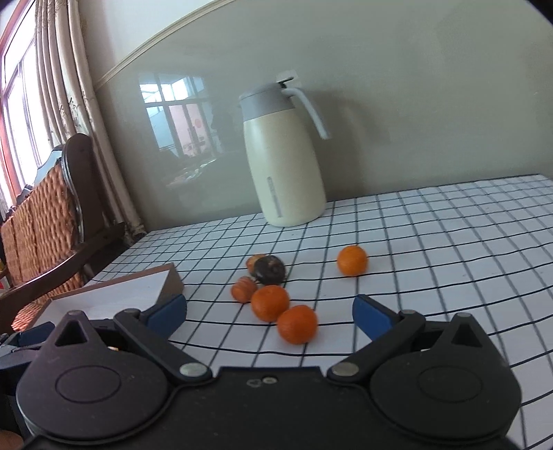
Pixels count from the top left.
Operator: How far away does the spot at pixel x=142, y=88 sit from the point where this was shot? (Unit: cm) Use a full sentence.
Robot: From the viewpoint of this photo, the spot at pixel x=142, y=88 is 58.7 centimetres away.
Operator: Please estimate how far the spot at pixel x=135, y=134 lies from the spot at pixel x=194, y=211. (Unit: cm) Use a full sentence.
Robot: The spot at pixel x=135, y=134 and the spot at pixel x=194, y=211 sit about 30.9 centimetres from each other.
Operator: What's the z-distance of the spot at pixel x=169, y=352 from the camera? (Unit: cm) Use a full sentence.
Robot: The camera is separated from the spot at pixel x=169, y=352 by 6.3 centimetres.
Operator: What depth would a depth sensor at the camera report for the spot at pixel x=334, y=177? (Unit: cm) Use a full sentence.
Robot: Looking through the camera, the spot at pixel x=334, y=177 is about 55.9 centimetres away.
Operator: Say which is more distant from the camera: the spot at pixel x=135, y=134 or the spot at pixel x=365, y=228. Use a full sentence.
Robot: Of the two, the spot at pixel x=135, y=134 and the spot at pixel x=365, y=228, the farther is the spot at pixel x=135, y=134.
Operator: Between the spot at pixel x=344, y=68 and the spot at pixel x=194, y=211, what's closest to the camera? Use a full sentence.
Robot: In this photo, of the spot at pixel x=344, y=68 and the spot at pixel x=194, y=211, the one closer to the camera is the spot at pixel x=344, y=68.
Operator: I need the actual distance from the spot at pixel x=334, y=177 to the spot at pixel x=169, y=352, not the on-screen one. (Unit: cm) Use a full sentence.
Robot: The actual distance between the spot at pixel x=334, y=177 and the spot at pixel x=169, y=352 is close to 54.9 centimetres.
